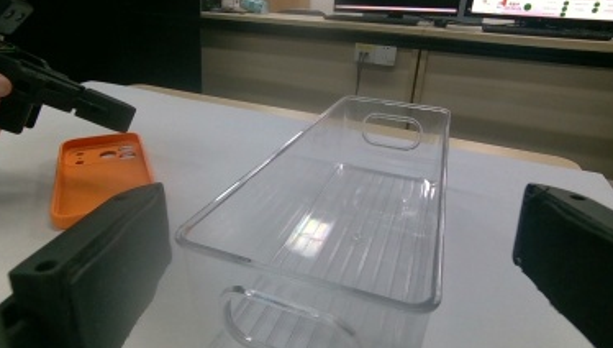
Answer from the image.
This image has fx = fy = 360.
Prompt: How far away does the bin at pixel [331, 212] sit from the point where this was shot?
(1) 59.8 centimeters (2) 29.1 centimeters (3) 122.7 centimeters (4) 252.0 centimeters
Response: 2

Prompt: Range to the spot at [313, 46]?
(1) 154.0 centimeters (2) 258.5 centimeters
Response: 1

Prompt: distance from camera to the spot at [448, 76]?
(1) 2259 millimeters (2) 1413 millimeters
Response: 2

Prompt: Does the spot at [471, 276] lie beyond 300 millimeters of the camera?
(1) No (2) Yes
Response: 1

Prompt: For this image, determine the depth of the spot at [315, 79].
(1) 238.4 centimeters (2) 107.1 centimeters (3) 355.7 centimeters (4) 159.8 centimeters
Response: 4

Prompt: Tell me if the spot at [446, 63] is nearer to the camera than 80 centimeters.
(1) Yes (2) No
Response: 2

